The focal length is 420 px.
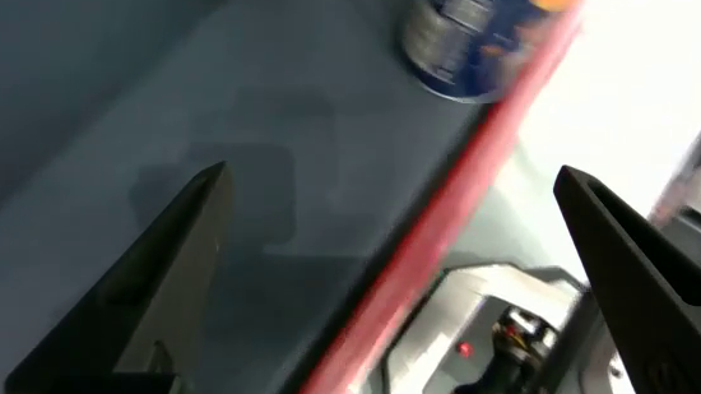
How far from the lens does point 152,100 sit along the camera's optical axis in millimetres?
199

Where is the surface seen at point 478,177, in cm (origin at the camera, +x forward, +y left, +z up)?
(21.8, -6.8, 1.0)

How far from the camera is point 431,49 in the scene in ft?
0.596

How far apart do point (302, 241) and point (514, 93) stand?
0.442ft

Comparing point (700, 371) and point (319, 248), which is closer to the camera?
point (700, 371)

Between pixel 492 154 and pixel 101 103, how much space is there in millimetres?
194

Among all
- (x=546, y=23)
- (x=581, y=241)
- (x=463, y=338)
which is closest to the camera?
(x=581, y=241)

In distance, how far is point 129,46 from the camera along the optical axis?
20.7cm

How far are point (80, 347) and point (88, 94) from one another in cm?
16.8

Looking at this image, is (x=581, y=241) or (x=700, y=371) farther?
(x=581, y=241)

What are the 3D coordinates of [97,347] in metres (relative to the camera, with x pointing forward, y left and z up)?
(0.068, 0.040, -0.024)

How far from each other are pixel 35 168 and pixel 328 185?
0.128m

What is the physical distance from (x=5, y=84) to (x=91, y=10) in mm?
53

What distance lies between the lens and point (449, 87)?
198 mm

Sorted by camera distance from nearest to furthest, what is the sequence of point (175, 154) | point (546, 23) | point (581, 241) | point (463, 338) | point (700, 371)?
point (700, 371), point (581, 241), point (546, 23), point (175, 154), point (463, 338)

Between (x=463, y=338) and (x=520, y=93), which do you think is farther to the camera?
(x=463, y=338)

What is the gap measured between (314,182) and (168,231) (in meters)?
0.102

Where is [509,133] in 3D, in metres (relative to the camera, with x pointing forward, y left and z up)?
(0.229, -0.088, 0.035)

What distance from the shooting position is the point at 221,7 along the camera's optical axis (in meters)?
0.218

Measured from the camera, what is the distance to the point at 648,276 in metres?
0.084

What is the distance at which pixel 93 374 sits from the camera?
0.211 feet

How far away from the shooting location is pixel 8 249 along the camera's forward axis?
175 mm

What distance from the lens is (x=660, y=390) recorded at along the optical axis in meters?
0.082
